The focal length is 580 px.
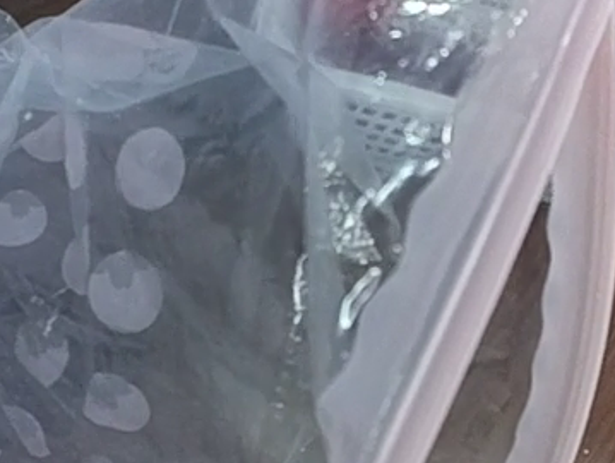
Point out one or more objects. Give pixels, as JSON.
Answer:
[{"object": "zipper", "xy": [542, 172]}, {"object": "clear zip-top bag", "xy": [132, 292]}]

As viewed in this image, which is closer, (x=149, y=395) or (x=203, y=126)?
(x=149, y=395)

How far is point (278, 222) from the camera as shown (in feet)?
1.076

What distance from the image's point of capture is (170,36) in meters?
0.370

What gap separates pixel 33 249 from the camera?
0.287 m

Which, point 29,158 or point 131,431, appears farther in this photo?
point 29,158

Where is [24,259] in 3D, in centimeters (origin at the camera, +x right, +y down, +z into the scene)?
(-15.1, 1.4, 28.3)

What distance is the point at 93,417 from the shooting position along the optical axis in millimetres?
253

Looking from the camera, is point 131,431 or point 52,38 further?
point 52,38

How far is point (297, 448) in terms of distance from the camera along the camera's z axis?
0.878 feet

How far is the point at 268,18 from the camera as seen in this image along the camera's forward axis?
37.4 centimetres

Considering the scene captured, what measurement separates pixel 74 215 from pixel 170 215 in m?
0.054

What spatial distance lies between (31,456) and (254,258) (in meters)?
0.157

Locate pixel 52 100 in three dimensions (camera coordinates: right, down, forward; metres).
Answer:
(-0.160, -0.082, 0.332)

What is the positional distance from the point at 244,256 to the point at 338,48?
151 millimetres

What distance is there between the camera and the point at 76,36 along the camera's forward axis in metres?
0.360

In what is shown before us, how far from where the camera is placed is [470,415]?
0.297 meters

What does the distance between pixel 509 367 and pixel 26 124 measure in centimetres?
32.4
